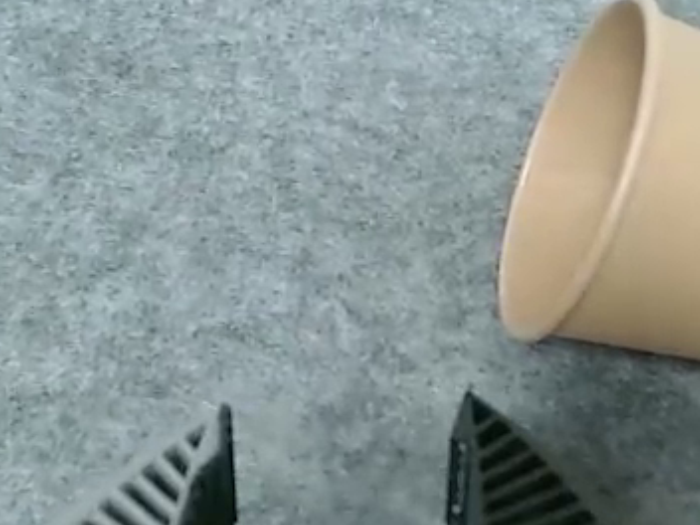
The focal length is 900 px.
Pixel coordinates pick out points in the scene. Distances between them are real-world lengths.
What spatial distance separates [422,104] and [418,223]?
0.035 metres

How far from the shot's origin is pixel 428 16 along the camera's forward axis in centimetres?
23.6

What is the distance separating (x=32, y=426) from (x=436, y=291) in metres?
0.087

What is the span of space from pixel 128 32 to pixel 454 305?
0.346 feet

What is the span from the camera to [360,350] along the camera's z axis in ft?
0.612

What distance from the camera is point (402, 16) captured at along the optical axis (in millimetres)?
235

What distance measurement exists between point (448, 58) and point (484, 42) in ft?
0.037

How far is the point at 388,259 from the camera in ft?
0.647

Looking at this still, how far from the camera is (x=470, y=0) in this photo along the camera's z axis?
24.1 centimetres

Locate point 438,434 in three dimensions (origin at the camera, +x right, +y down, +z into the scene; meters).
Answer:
(0.017, 0.034, 0.179)

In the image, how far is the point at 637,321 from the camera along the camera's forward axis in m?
0.162

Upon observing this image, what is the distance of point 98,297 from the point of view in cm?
18.7

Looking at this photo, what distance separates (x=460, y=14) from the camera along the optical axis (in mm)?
238

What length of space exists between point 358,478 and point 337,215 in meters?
0.059

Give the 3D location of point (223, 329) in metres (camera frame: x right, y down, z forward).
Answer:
(-0.026, 0.014, 0.186)

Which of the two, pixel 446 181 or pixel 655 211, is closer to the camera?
pixel 655 211

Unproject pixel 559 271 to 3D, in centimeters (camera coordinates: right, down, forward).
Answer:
(4.3, 0.2, 19.0)

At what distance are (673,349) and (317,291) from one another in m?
0.071

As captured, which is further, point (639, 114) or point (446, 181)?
point (446, 181)

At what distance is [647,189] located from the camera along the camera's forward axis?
0.486 ft
